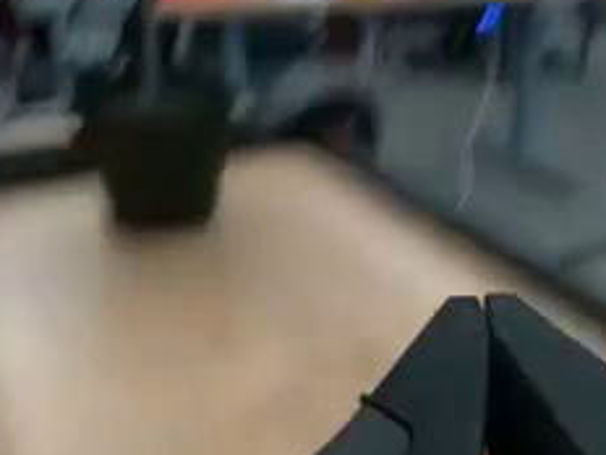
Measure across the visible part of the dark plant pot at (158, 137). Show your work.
Real span ≈ 9.0 cm
Opposite edges: (92, 158), (225, 158)
Span in pixels = 225 - 92 = 133 px
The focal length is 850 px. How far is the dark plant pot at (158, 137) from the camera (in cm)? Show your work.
Distance = focal length · real span / span in pixels = 850 · 9.0 / 133 = 57.5 cm
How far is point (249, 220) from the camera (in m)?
0.643
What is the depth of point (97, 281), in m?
0.542
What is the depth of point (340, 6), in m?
2.606
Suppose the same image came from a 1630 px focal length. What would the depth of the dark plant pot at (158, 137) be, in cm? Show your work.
Distance = focal length · real span / span in pixels = 1630 · 9.0 / 133 = 110.3 cm
